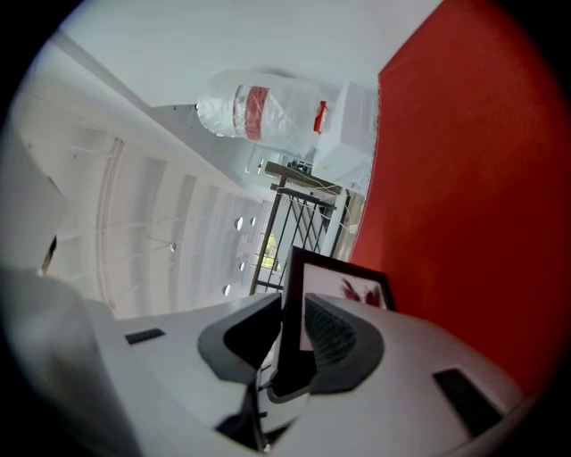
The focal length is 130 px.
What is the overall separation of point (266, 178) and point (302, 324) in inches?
175.58

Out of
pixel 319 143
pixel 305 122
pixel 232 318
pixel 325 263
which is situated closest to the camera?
pixel 232 318

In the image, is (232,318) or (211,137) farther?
(211,137)

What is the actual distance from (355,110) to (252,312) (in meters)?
0.500

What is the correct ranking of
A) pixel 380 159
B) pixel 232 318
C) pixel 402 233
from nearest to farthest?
pixel 232 318 < pixel 402 233 < pixel 380 159

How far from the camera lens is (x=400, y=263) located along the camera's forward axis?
6.07 inches

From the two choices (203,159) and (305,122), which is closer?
(305,122)

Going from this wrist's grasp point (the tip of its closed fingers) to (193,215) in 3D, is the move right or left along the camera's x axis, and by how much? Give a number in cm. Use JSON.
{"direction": "left", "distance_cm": 284.5}

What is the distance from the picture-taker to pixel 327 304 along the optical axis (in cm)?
8.4

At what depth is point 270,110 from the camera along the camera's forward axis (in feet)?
1.067

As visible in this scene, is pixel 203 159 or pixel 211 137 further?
pixel 211 137

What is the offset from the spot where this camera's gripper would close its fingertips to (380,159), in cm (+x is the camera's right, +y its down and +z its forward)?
(20.5, -20.1, 13.5)

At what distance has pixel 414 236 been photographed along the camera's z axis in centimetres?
14.2

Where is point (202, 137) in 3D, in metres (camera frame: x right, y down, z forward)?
(-2.177, -2.264, 2.683)

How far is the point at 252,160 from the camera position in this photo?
4.381 m

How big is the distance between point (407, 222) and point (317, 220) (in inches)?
89.62

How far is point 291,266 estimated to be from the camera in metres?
0.125

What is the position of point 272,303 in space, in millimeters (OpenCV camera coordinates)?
(-12, 57, 92)

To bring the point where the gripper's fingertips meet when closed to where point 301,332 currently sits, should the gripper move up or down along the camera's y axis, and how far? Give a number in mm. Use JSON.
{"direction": "down", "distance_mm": 37}

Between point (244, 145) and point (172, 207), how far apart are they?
294.1 cm

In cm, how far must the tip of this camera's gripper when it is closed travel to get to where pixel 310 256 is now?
4.6

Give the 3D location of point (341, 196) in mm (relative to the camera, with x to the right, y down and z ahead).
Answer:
(796, -471, 1958)

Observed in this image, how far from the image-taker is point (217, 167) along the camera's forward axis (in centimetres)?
217.8

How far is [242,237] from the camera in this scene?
528.9 centimetres

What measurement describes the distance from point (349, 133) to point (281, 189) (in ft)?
5.512

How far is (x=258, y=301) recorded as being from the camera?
0.087m

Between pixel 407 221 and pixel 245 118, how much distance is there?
0.501 meters
